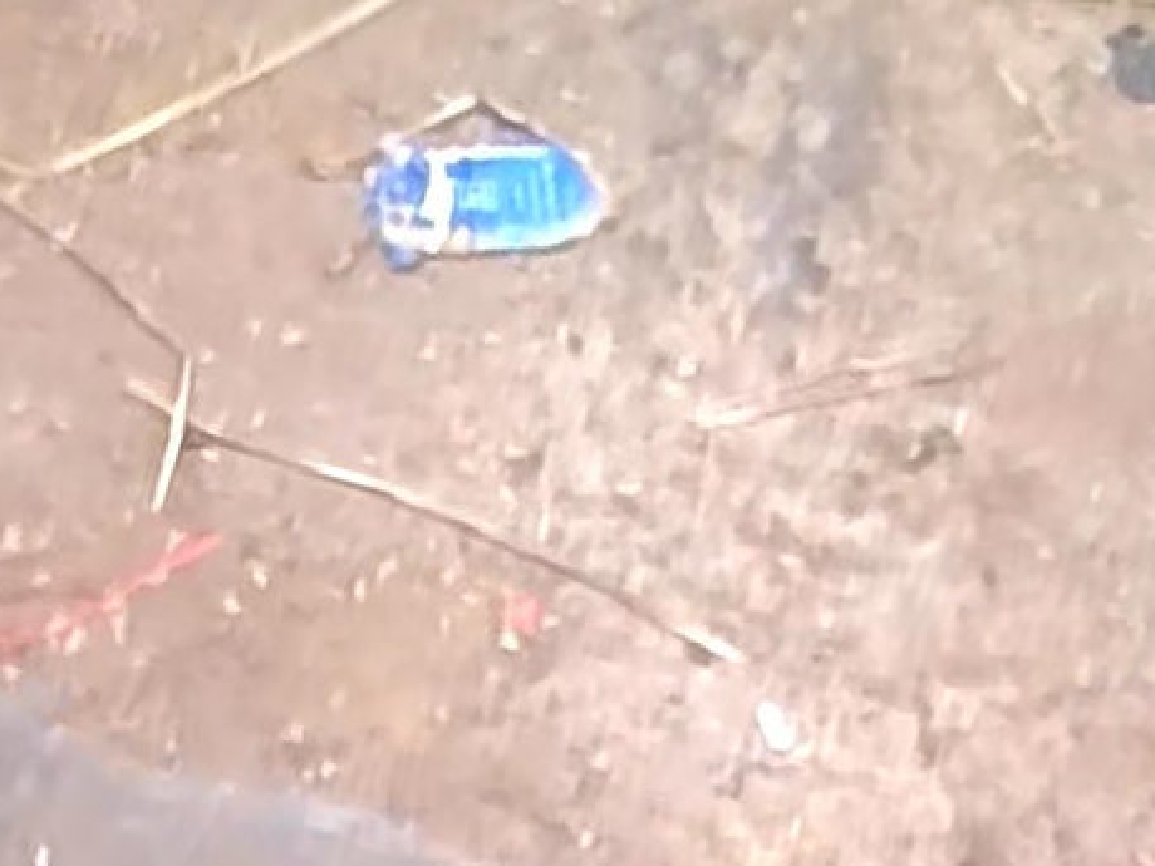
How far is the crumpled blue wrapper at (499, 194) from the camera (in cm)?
100.4
